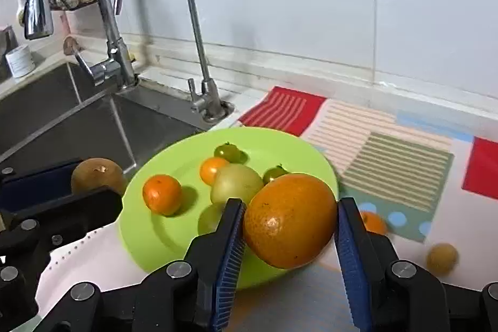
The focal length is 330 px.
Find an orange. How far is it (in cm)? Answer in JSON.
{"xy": [289, 222], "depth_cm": 10.1}
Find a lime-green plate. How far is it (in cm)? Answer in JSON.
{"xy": [152, 239], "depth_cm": 27.3}
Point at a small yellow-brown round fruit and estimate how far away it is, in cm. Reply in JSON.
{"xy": [93, 174], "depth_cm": 13.7}
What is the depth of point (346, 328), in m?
0.205
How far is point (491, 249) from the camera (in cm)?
24.3
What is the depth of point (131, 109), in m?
0.565
